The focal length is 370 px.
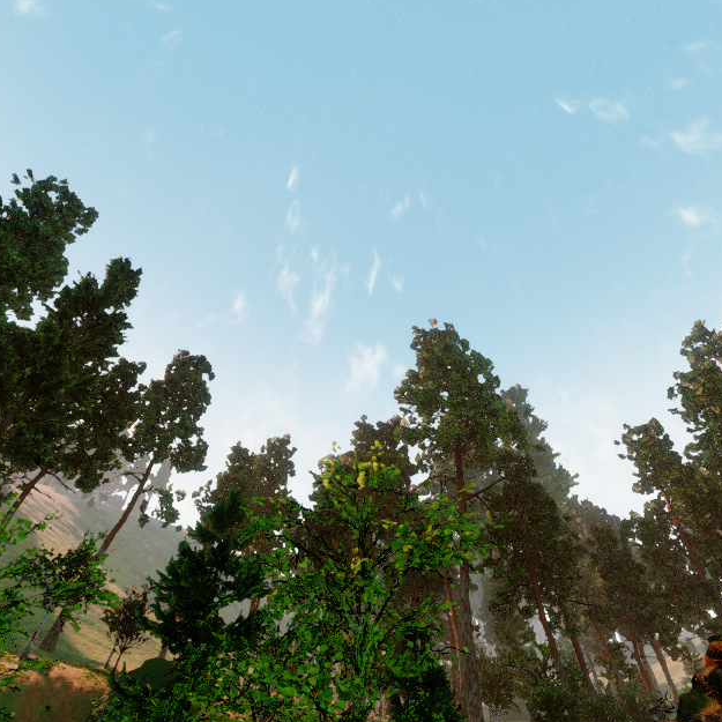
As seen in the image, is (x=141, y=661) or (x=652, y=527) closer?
(x=141, y=661)

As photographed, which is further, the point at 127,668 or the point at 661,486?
the point at 661,486

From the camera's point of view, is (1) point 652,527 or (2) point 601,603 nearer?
(1) point 652,527

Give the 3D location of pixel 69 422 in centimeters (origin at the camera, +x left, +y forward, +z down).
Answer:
(2429, 3058, 517)

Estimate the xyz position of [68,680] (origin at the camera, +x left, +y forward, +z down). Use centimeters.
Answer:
(1665, 2073, 1826)

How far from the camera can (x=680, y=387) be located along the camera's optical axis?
5728 centimetres

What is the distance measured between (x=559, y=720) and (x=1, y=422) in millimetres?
48591

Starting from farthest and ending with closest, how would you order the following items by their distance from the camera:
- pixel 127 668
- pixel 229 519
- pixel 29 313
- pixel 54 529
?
pixel 54 529
pixel 29 313
pixel 127 668
pixel 229 519

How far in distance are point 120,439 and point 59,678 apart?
18998mm

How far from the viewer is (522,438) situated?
51.3 metres

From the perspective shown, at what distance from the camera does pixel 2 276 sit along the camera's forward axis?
97.9 ft

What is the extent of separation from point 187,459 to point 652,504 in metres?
60.7

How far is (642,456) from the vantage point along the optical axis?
176 ft

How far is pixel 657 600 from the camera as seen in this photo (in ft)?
144

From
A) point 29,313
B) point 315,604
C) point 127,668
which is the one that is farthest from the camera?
point 29,313

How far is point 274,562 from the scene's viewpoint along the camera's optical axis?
1666 cm

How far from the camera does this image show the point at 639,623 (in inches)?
1773

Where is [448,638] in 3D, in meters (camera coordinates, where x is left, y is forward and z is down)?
(-15.63, 65.58, 49.59)

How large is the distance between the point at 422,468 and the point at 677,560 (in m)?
37.1

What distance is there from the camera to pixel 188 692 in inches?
479

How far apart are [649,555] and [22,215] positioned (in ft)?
271

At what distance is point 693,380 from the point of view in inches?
2203

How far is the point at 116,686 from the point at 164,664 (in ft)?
23.3
